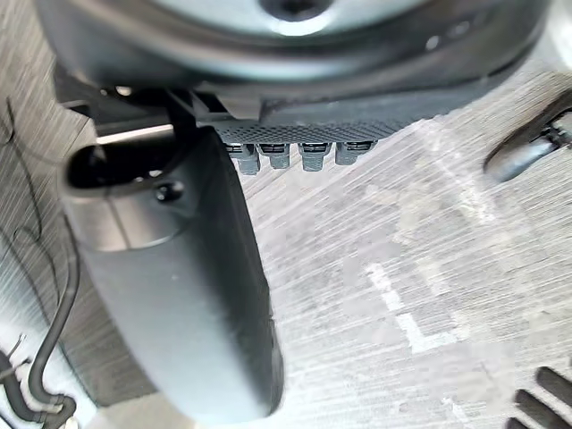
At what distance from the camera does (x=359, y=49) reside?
0.04 metres

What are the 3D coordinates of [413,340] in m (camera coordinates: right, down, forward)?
(0.327, 0.330, 0.727)

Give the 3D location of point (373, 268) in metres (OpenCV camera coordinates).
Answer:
(0.206, 0.129, 0.686)

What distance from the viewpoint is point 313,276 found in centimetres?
75.0

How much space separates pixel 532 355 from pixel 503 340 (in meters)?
0.08

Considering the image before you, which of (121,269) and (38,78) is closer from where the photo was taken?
(121,269)

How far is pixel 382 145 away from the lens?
0.58 metres

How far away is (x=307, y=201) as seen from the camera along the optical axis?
2.206ft

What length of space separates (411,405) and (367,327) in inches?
12.01

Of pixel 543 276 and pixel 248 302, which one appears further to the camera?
pixel 543 276

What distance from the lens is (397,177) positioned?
1.931 ft

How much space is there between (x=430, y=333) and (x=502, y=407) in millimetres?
306

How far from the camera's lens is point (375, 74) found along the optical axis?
49 millimetres

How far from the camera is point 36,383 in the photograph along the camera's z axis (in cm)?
79.8

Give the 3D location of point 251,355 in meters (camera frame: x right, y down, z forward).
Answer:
(-0.010, 0.033, 0.066)

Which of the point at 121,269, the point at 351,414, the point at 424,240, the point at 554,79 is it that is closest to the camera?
the point at 121,269

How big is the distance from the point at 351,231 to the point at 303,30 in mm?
645

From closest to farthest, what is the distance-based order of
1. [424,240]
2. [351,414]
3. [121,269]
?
[121,269] < [424,240] < [351,414]

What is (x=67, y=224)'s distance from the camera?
0.94 m

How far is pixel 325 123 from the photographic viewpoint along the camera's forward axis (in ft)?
0.23

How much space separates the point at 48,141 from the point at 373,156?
988 millimetres

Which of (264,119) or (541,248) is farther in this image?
(541,248)

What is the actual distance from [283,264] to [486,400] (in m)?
0.67
